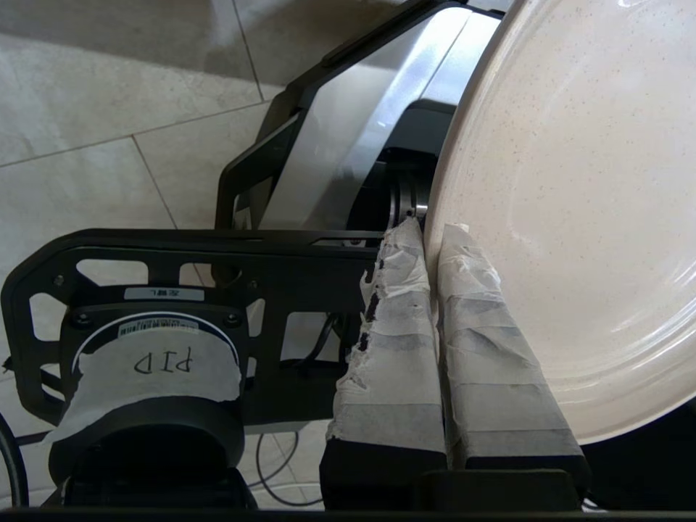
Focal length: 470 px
What distance is point (x=451, y=39) from the camera at? I need it in meters. Number only.
Answer:
0.447
Which one is closer to the lens, point (x=29, y=109) or point (x=364, y=51), in this image?
Answer:
point (x=364, y=51)
Judge whether point (x=100, y=92) lies more than 0.4 m away from the camera.
Answer:
Yes.
